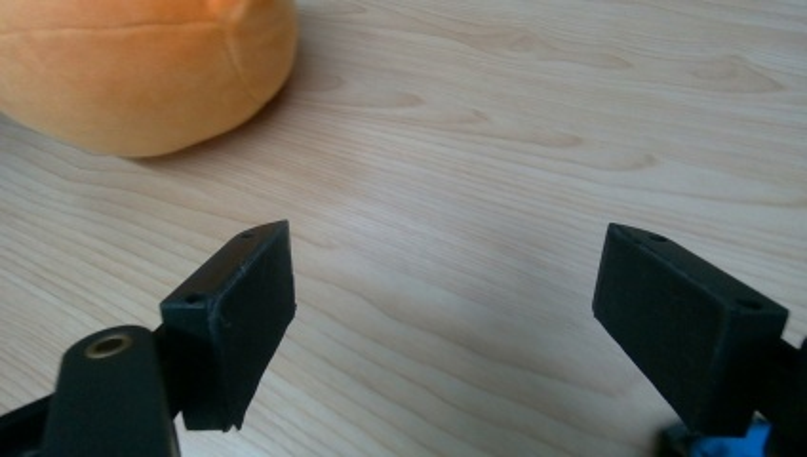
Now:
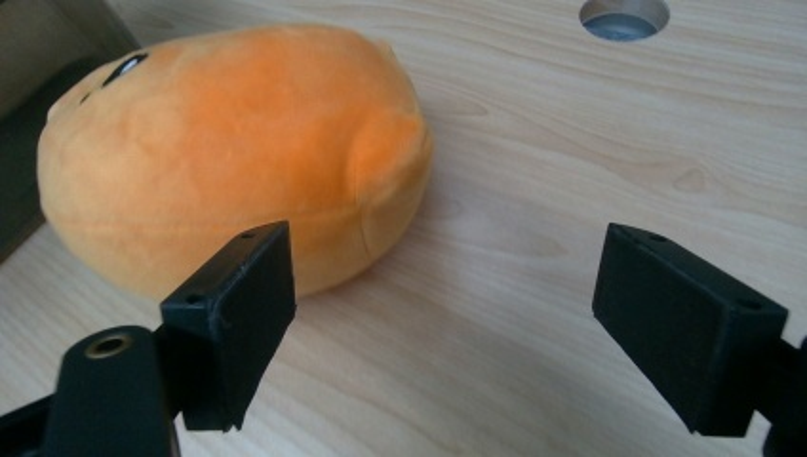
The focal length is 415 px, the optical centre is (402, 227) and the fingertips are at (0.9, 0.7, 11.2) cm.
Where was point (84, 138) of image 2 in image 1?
out of view
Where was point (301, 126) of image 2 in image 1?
out of view
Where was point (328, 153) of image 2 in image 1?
out of view
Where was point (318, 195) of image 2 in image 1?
[180, 7]
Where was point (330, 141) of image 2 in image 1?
out of view
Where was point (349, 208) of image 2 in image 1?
[211, 23]
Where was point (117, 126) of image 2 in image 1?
out of view
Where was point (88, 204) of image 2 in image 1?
out of view
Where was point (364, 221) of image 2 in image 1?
[227, 39]
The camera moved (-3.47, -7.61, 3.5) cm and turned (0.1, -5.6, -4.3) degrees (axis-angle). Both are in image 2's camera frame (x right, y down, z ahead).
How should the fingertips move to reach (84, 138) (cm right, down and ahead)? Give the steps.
In image 1: out of view, so can't triangulate
Depth ≈ 12.1 cm
Right of the camera = (x − centre x) × depth ÷ focal length = (84 − 402) × 12.1 ÷ 415 = -9.3 cm
Down from the camera = (y − centre y) × depth ÷ focal length = (138 − 227) × 12.1 ÷ 415 = -2.6 cm
Offset = (right, down, depth) − fingertips = (-9.3, -2.6, 12.1) − (0.9, 0.7, 11.2) = (-10.2, -3.3, 0.9) cm
Between the fingers? no
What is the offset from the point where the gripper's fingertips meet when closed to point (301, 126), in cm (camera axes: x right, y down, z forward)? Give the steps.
In image 1: out of view, so can't triangulate
Depth ≈ 11.9 cm
Right of the camera = (x − centre x) × depth ÷ focal length = (301 − 402) × 11.9 ÷ 415 = -2.9 cm
Down from the camera = (y − centre y) × depth ÷ focal length = (126 − 227) × 11.9 ÷ 415 = -2.9 cm
Offset = (right, down, depth) − fingertips = (-2.9, -2.9, 11.9) − (0.9, 0.7, 11.2) = (-3.8, -3.6, 0.7) cm
Between the fingers? no
